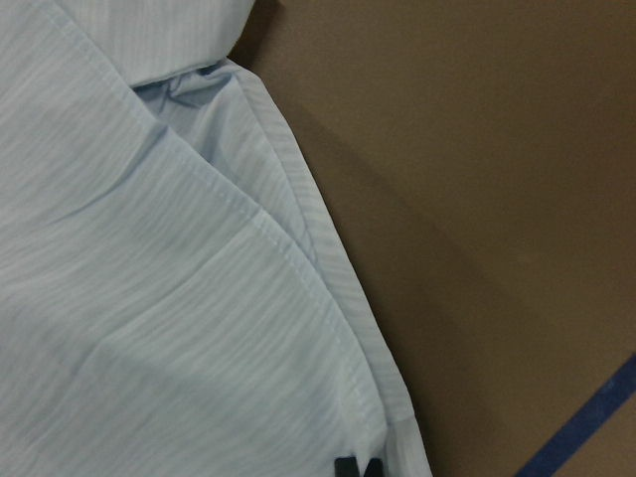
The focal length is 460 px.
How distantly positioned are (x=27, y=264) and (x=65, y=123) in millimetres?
67

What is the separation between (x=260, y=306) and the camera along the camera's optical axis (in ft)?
0.616

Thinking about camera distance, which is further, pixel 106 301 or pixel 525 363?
pixel 106 301

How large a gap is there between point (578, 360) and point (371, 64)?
5.73 inches

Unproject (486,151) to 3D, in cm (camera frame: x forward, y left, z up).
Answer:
(18.6, -6.8, 3.5)

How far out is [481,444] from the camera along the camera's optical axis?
18.3 centimetres

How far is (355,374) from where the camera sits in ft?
0.556

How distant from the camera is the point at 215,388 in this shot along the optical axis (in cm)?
18.5

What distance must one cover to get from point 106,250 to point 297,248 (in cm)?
8.8

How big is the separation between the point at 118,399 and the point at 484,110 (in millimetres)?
196

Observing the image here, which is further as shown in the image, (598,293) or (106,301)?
(106,301)

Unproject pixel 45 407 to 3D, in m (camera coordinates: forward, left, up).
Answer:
(0.206, 0.123, -0.077)

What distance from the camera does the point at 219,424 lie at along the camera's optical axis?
0.185 metres

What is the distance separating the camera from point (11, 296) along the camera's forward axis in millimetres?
211

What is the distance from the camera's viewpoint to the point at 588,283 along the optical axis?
179mm

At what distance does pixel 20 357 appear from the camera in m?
0.209

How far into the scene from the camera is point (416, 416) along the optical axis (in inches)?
7.36

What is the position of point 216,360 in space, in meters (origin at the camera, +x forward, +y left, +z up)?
(0.188, 0.042, -0.050)

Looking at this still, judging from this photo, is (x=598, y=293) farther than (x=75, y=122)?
No

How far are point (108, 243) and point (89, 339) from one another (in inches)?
1.71

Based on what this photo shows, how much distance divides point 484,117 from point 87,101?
175 mm
